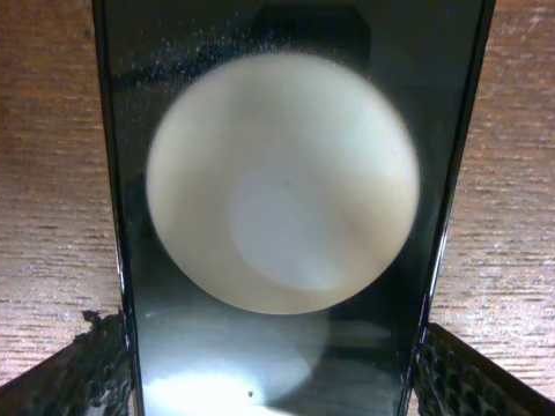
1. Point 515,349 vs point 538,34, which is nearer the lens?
Point 538,34
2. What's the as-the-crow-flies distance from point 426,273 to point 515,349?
Approx. 0.036m
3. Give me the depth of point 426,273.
Approx. 0.090m
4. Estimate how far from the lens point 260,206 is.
Approx. 0.081m
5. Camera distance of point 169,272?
Approx. 0.089m
